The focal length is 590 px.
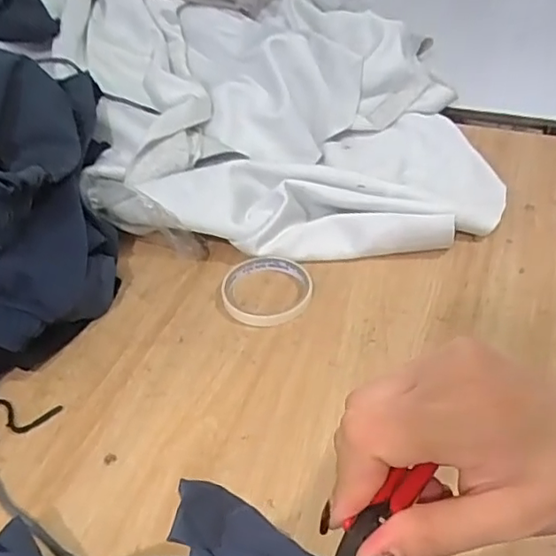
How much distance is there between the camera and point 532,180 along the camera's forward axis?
0.703 meters

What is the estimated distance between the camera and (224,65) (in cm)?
77.8

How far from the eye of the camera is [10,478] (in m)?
0.437

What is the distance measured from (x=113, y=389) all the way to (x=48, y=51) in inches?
17.10

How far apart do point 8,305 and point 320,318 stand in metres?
0.274

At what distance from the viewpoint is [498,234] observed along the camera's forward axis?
638 millimetres

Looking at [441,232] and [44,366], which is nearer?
[44,366]

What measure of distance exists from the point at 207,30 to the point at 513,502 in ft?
2.393

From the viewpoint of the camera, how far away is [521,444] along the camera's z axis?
18.3 centimetres

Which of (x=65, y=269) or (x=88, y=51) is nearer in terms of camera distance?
(x=65, y=269)

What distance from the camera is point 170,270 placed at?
61.3 centimetres

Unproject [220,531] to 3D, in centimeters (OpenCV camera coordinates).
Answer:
(-1.9, 8.2, 18.1)

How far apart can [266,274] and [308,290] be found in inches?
2.19

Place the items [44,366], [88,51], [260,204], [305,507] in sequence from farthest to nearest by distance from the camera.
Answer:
[88,51], [260,204], [44,366], [305,507]

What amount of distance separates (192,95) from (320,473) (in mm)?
473

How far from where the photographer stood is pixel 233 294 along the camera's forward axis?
1.916ft

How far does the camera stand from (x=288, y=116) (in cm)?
74.9

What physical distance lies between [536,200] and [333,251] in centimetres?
24.7

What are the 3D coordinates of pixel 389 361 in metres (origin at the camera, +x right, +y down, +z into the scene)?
(0.099, 0.075, 0.513)

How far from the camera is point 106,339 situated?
0.550m

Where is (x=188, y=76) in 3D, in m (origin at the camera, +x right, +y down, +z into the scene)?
(-0.111, -0.243, 0.756)

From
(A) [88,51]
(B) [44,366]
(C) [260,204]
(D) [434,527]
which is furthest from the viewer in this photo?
(A) [88,51]
